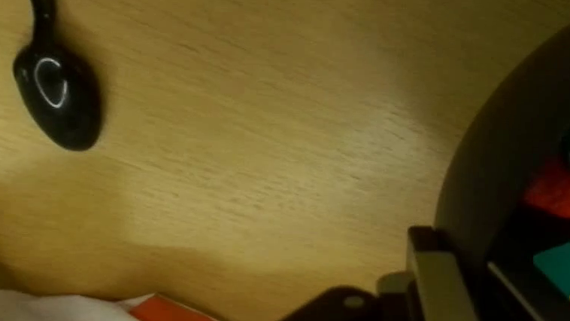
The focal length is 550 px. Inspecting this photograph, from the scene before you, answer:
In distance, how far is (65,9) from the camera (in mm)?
251

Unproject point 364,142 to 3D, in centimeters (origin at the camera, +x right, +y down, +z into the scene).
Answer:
(3.9, -0.9, 26.6)

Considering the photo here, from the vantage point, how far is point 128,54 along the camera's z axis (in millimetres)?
258

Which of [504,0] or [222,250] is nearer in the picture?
[504,0]

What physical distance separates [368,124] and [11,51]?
0.16 metres

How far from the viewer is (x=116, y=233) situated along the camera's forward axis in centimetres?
31.2

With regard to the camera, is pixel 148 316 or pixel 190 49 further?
pixel 148 316

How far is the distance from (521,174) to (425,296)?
0.03 m

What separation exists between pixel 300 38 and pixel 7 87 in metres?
0.14

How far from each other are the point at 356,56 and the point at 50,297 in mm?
233

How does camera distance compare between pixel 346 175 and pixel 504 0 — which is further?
pixel 346 175

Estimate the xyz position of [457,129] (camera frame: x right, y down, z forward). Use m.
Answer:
(0.082, -0.015, 0.256)

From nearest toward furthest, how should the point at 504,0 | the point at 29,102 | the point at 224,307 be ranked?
the point at 504,0, the point at 29,102, the point at 224,307

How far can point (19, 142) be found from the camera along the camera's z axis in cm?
28.9

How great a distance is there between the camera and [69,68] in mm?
257

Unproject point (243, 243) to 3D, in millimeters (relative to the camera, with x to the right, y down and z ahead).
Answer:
(-22, 45, 306)

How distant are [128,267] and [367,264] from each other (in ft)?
0.45

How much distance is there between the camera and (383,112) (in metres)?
0.26

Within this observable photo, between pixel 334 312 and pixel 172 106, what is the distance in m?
0.18

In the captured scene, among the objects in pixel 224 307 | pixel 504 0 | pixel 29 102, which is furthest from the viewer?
pixel 224 307

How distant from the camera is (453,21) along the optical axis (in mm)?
232

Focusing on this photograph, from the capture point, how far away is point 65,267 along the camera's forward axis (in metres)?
0.33

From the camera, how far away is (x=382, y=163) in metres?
0.27
